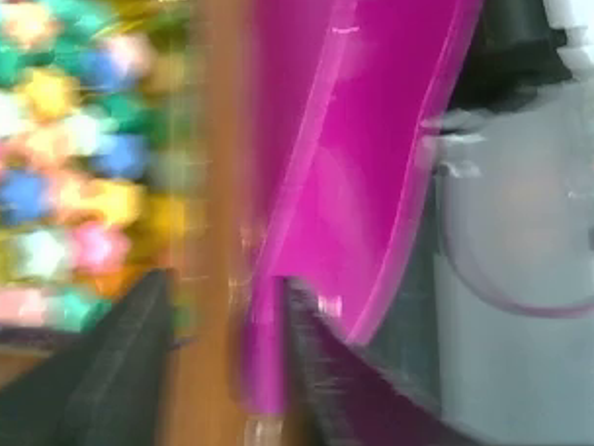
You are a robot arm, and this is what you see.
(1) Find the depth of pixel column 20, row 419. Use inches. Digits only.
Solution: 3.1
(2) Is it the case that pixel column 190, row 167 lies farther from the camera than pixel column 157, row 290? True or false?
Solution: true
(3) Pixel column 172, row 384 closer than pixel column 471, row 75? True or false?
Solution: true
(4) Say the depth of pixel column 14, row 40. Use inches. Digits only.
Solution: 12.4
